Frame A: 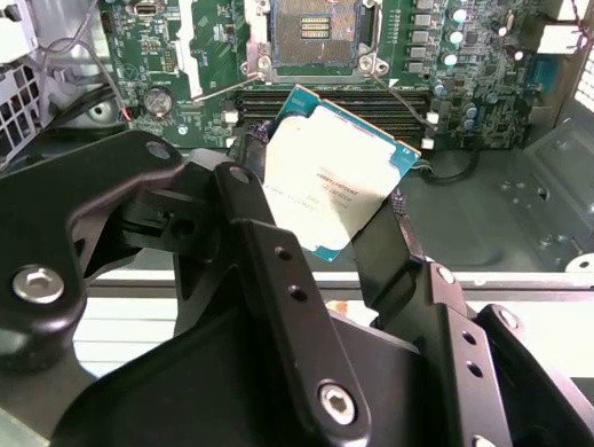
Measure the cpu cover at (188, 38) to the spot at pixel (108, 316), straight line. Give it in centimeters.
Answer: Straight line: 18.8 cm.
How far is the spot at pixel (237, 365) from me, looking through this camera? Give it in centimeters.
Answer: 7.1 cm.
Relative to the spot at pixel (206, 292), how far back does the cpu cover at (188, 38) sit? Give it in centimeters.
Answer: Something like 20.0 cm.
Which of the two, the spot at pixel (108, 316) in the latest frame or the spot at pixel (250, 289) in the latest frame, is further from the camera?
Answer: The spot at pixel (108, 316) in the latest frame, I'd say.
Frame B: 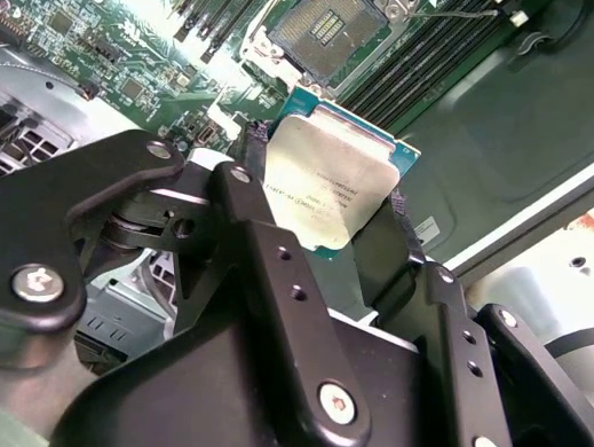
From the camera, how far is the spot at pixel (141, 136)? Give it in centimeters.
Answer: Depth: 10.6 cm.
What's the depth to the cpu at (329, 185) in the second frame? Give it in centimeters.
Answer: Maybe 14.9 cm.
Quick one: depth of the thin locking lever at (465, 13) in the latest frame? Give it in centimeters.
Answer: Looks like 28.0 cm.
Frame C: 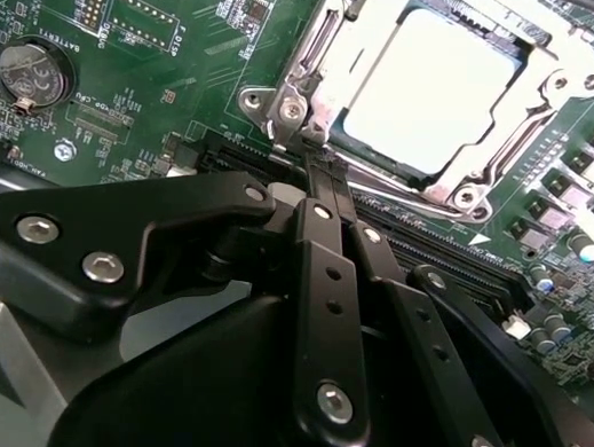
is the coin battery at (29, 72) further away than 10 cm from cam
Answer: yes
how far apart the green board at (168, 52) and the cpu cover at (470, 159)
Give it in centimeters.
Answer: That's roughly 10.5 cm.
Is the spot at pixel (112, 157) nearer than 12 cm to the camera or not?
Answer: no
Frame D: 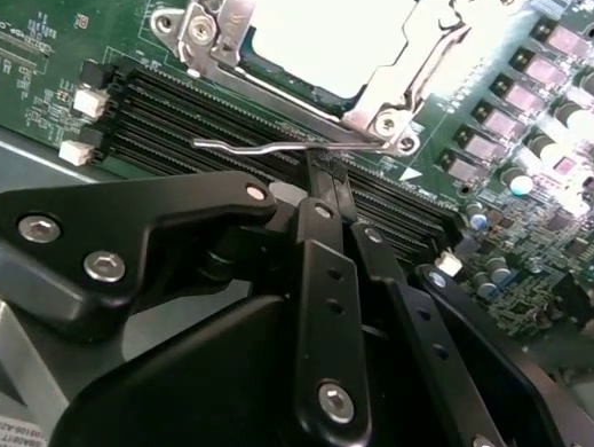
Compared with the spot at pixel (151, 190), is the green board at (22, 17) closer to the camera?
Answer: no
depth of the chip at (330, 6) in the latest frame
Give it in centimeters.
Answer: It's about 13.5 cm away.
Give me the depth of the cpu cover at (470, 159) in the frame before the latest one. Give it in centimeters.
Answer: About 15.4 cm from the camera.
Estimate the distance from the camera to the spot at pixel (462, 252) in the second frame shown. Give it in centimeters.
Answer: That's 20.4 cm.
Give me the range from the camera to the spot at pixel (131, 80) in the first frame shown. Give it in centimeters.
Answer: Looks like 31.9 cm.
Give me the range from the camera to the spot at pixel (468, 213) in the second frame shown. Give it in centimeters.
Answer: Looks like 23.0 cm.
